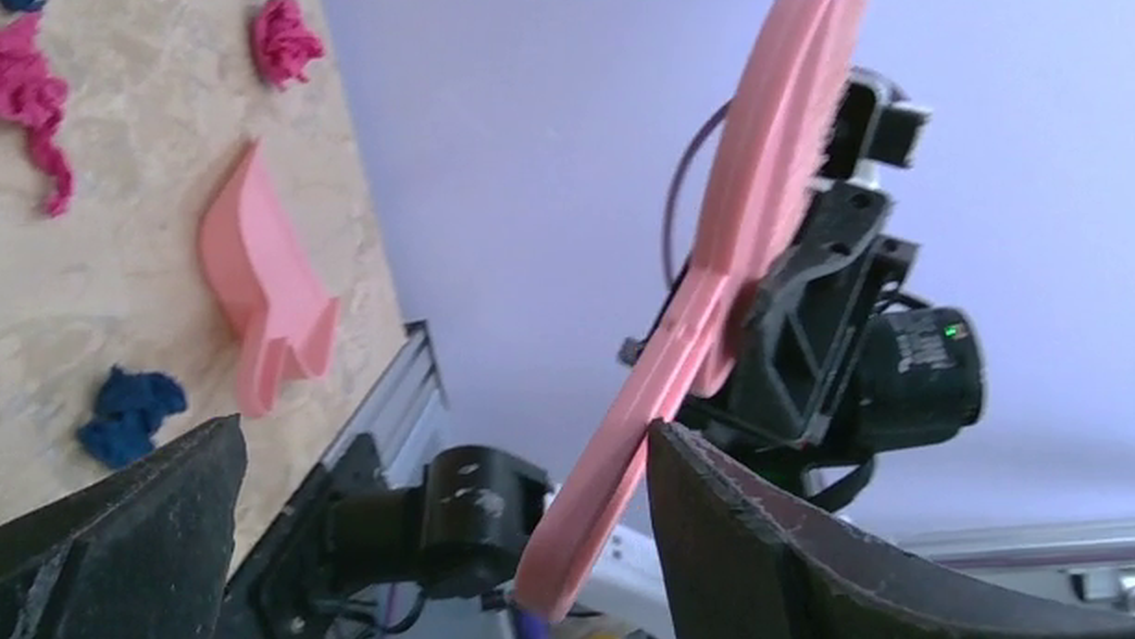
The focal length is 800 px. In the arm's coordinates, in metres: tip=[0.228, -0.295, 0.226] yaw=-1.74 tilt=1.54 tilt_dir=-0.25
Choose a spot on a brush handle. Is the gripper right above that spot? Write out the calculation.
Brush handle: pixel (615, 484)
Spot straight below the gripper: left of the image
Error right in the image ≈ 0.019 m
Error up in the image ≈ -0.005 m
Image right, in the arm's axes = (cos(yaw), sin(yaw)) = (cos(-1.74), sin(-1.74)) = (-0.168, -0.986)
Image up, in the arm's axes = (-sin(yaw), cos(yaw)) = (0.986, -0.168)
Move = error right × image right + error up × image up = 0.019 × (-0.168, -0.986) + (-0.005) × (0.986, -0.168) = (-0.008, -0.018) m
New position = tip + move = (0.228, -0.295) + (-0.008, -0.018) = (0.220, -0.313) m
Distance to move = √((-0.008)² + (-0.018)²) = 0.01970 m
Lined up (within 0.02 m)? 0.01970 < 0.02, so yes
